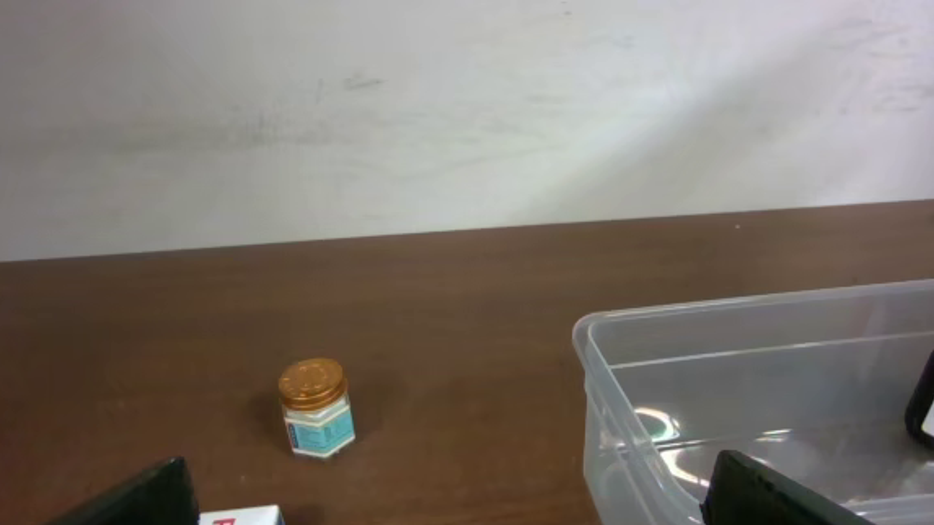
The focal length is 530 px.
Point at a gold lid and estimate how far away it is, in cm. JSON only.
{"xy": [312, 383], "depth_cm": 30.9}
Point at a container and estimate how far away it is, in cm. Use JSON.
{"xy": [771, 375], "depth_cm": 30.1}
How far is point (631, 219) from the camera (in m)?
0.641
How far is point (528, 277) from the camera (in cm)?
52.0
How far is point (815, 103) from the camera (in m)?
0.596
